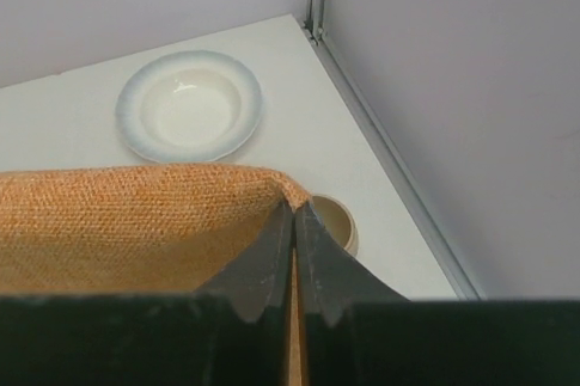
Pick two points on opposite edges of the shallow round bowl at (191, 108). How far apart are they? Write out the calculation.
True size ≈ 20.5 cm
Opposite edges: (116, 106), (261, 106)
Apparent size = 261 − 116 = 145 px
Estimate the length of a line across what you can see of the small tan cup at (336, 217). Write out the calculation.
True size ≈ 7.4 cm
Opposite edges: (320, 194), (358, 249)
Apparent size = √((358 − 320)² + (249 − 194)²) = 67 px
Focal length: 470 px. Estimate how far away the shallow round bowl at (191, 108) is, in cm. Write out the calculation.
Distance = focal length × true size ÷ apparent size = 470 × 20.5 ÷ 145 = 66.4 cm
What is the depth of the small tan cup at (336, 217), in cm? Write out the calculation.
Distance = focal length × true size ÷ apparent size = 470 × 7.4 ÷ 67 = 51.9 cm
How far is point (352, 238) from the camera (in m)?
0.508
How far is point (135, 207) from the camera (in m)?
0.143
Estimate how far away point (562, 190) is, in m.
0.435
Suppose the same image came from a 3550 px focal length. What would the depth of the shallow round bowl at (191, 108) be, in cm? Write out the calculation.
Distance = focal length × true size ÷ apparent size = 3550 × 20.5 ÷ 145 = 501.9 cm
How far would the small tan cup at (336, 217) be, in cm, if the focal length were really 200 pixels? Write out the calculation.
Distance = focal length × true size ÷ apparent size = 200 × 7.4 ÷ 67 = 22.1 cm
